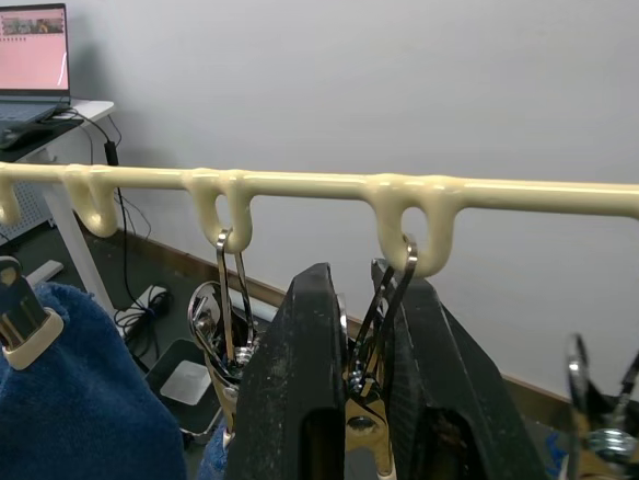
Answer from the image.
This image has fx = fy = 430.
What's the as-the-crow-flies distance from the metal clip at pixel (386, 331) to the surface at (142, 425) (mm)? A rough figure will do.
=> 169 millimetres.
The metal clip at pixel (386, 331) vs the surface at (113, 207): is the first one nearer the camera?
=> Yes.
Now find how far the surface at (113, 207) is from the surface at (492, 22). Report lengths in mm. A rough figure will do.
=> 679 millimetres.
